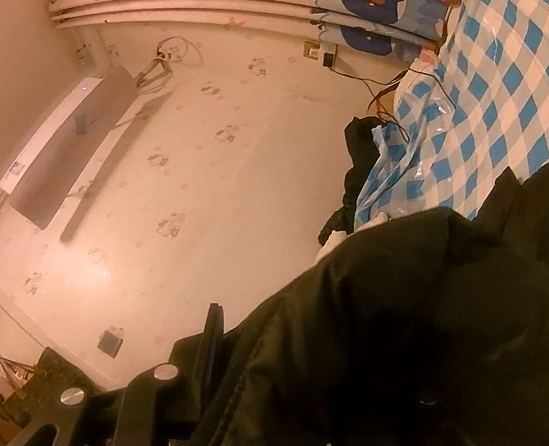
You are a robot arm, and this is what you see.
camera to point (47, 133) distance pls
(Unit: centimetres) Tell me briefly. Point (47, 133) sits 114.3 cm from the camera.
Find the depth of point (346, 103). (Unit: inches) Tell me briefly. Point (346, 103) appears at a camera distance of 56.0 in.
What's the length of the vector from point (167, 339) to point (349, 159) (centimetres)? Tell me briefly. Straight-line distance, point (167, 339) to point (349, 159): 106.5 cm.
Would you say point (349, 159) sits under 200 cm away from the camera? Yep
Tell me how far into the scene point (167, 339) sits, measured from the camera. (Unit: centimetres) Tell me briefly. Point (167, 339) is at a depth of 99.9 cm.
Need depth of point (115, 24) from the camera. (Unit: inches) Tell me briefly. In camera coordinates, point (115, 24) has a depth of 55.2 in.
